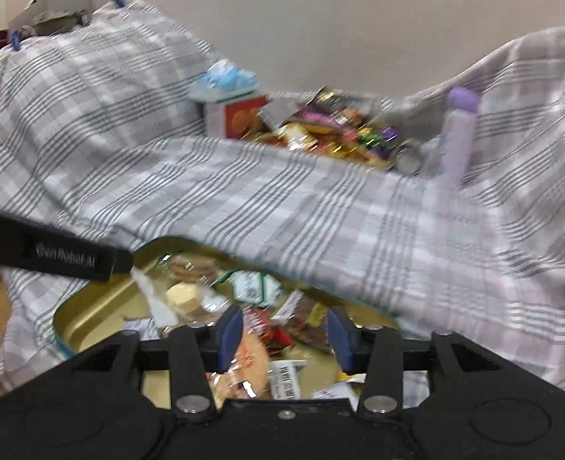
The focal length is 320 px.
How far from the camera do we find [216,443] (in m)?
0.046

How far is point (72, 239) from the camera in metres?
0.116

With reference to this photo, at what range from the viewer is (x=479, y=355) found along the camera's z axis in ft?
0.231

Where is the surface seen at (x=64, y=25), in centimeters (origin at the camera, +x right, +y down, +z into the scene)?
(-65.6, -61.7, 64.0)

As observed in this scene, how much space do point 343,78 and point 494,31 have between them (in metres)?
0.378

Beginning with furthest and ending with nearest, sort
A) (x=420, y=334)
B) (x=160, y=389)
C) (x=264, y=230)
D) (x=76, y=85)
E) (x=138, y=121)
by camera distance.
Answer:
(x=138, y=121)
(x=76, y=85)
(x=264, y=230)
(x=420, y=334)
(x=160, y=389)

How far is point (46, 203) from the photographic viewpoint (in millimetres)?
439

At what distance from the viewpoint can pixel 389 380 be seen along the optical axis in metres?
0.064

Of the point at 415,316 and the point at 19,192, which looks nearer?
the point at 415,316

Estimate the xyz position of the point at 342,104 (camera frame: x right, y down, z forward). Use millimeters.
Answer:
(138, -291, 691)

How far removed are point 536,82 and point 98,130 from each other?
0.844 metres

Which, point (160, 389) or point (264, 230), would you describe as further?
point (264, 230)

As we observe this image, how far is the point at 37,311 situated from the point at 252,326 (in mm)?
319

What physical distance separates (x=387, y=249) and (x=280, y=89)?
547mm

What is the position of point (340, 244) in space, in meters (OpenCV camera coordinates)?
(0.070, 0.018, 0.385)

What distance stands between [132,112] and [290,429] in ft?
2.083

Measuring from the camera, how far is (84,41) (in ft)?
1.596

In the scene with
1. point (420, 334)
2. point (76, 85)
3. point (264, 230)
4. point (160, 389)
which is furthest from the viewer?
point (76, 85)

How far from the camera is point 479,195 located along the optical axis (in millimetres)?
508

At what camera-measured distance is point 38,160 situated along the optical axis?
420 mm

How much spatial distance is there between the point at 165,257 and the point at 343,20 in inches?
24.59

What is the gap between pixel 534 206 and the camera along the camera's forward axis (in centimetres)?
36.2

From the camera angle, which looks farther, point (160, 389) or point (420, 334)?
point (420, 334)
